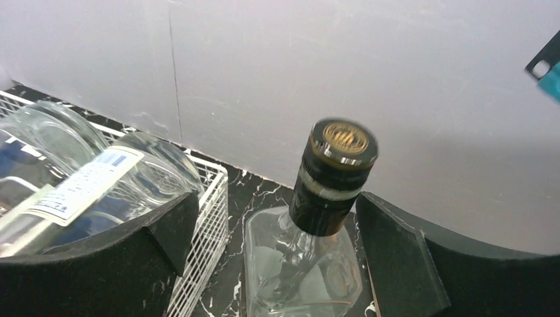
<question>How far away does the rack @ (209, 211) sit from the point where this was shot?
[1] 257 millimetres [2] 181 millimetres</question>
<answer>1</answer>
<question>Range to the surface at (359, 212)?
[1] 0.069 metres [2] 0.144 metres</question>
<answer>2</answer>
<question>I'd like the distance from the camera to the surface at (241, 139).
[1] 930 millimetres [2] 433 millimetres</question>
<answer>2</answer>
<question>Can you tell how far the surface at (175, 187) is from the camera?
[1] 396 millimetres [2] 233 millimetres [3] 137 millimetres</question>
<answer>2</answer>
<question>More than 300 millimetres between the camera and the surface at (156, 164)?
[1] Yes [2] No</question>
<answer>2</answer>
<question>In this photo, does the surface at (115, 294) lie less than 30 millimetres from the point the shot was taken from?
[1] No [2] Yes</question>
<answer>1</answer>
